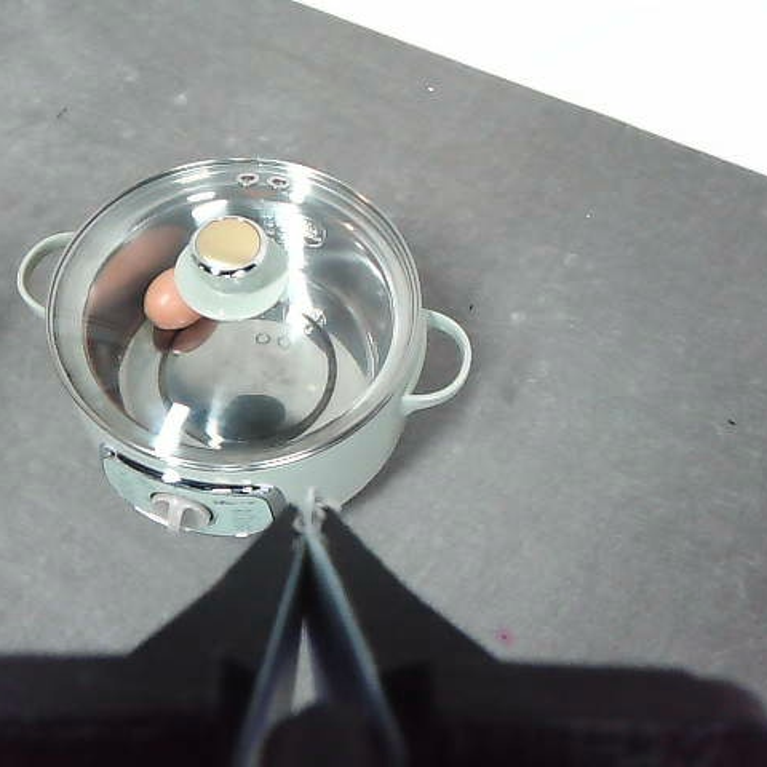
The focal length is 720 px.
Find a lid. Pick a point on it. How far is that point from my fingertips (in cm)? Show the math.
Where the fingertips would meet: at (314, 520), depth ≈ 13.4 cm
Lid: at (261, 400), depth ≈ 55.6 cm
Forward = object depth − fingertip depth = 55.6 − 13.4 = 42.2 cm
Right of the fingertips ≈ -4.1 cm
Down from the fingertips ≈ -1.1 cm
Total distance = √(forward² + right² + down²) = √(42.2² + (-4.1)² + (-1.1)²) = 42.4 cm
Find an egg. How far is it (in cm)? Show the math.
Pixel: (168, 310)
Edges: (153, 281), (181, 328)
Apparent size = √((181 − 153)² + (328 − 281)²) = 55 px
Actual size ≈ 3.9 cm
Distance = focal length × actual size ÷ apparent size = 720 × 3.9 ÷ 55 = 51.1 cm
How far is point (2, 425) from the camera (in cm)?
56.7
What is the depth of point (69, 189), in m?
0.69
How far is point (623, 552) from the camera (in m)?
0.52
